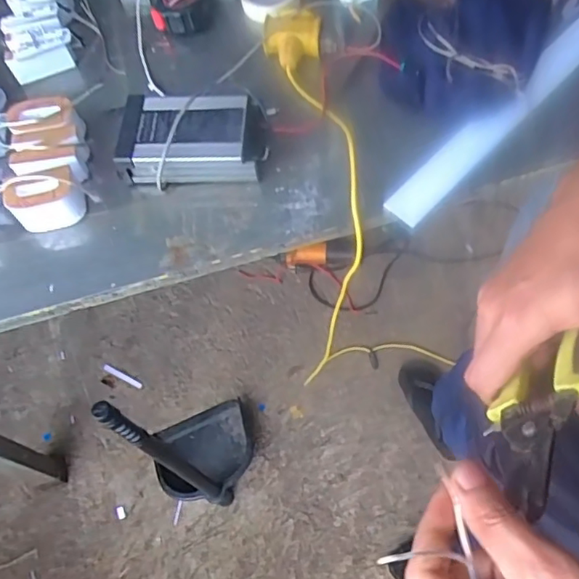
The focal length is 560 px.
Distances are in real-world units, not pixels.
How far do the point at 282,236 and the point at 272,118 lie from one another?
0.19 m

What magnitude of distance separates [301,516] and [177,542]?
29.4 centimetres

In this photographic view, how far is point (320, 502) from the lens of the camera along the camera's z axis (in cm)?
127.2

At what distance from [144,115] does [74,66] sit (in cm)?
24.0

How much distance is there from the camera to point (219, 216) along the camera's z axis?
73.6 cm

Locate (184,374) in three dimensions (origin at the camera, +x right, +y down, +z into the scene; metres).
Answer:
(-0.271, 0.227, 1.486)

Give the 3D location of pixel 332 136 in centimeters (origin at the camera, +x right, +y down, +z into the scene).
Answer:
(6.1, -20.5, 78.8)

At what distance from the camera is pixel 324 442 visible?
1340 mm

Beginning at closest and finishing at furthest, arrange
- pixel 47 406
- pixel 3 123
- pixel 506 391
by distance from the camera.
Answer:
pixel 506 391, pixel 3 123, pixel 47 406

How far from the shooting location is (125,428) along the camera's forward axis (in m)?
0.83

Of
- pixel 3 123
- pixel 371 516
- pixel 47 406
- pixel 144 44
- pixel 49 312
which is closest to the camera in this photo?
pixel 49 312

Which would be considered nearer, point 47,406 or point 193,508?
point 193,508

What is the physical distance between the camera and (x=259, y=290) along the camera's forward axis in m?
1.58

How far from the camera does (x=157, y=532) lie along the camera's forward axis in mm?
1292

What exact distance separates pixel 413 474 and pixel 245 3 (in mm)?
991

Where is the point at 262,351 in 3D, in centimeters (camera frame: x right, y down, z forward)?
(-6.9, 17.3, 151.9)

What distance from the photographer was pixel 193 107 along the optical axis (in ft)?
2.56

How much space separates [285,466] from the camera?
52.05 inches

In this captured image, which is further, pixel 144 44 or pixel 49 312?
pixel 144 44

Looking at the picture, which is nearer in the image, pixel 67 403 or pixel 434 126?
pixel 434 126

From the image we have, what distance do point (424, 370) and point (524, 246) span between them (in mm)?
1081

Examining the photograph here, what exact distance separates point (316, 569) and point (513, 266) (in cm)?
109.5

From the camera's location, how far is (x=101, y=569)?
4.224 ft
